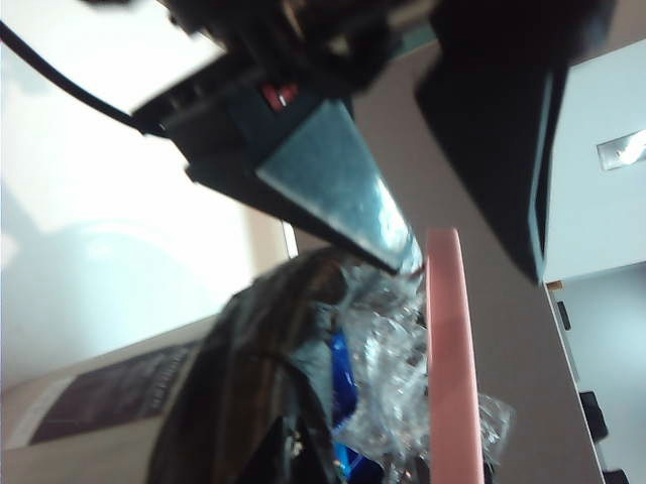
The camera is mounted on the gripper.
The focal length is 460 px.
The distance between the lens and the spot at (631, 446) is 469.5 cm.
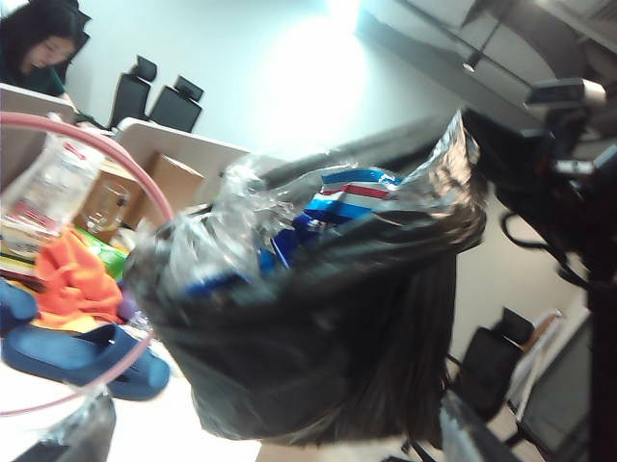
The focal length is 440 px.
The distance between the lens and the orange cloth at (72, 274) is 84.7 cm.
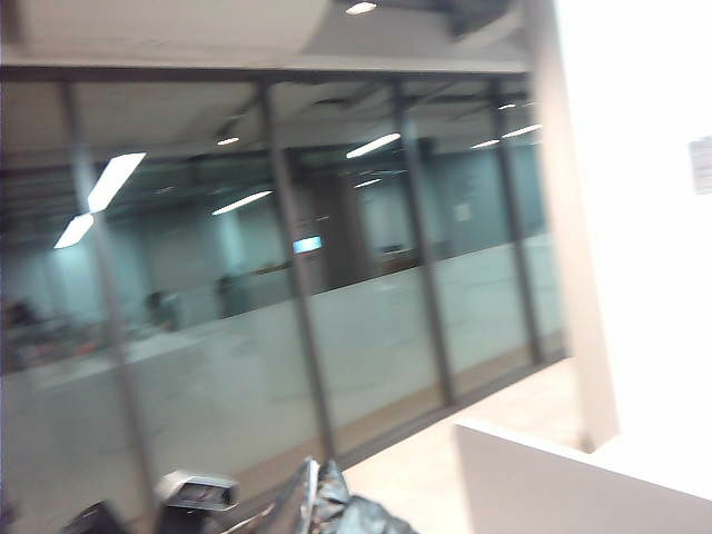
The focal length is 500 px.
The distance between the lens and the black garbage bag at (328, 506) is 7.9 cm.
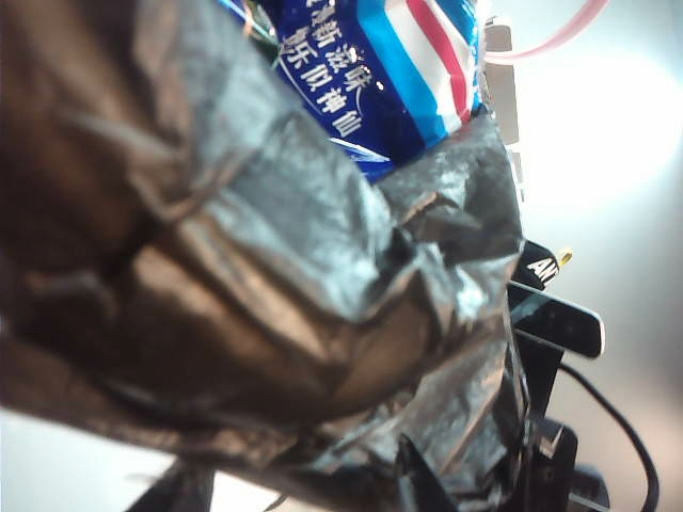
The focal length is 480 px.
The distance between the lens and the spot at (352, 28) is 16.3 cm.
